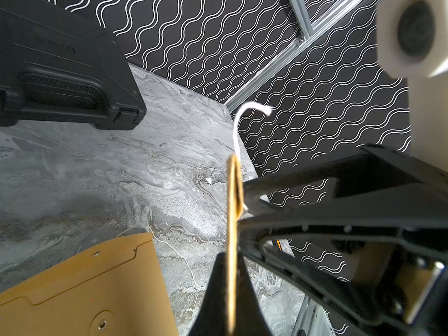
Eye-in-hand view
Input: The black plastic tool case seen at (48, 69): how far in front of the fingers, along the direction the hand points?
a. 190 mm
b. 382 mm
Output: a. 190 mm
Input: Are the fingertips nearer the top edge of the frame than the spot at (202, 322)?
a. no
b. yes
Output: b. yes
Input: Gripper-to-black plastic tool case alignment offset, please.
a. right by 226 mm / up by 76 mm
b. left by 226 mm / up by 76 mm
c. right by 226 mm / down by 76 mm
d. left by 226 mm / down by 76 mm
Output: b. left by 226 mm / up by 76 mm
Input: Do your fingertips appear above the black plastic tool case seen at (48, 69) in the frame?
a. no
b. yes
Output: a. no
